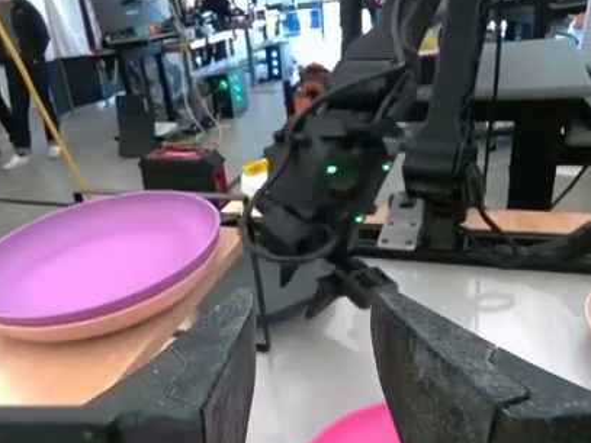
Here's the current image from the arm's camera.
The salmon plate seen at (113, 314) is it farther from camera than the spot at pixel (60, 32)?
no
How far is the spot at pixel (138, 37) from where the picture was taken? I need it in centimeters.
361.0
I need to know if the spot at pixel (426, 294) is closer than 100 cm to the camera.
yes
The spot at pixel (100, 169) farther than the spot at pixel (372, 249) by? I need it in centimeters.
279.0
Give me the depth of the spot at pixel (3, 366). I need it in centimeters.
28.7
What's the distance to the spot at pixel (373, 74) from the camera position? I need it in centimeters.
39.9
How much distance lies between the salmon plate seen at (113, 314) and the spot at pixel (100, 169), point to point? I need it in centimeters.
345.0
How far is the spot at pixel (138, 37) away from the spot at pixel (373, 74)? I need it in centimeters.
369.8
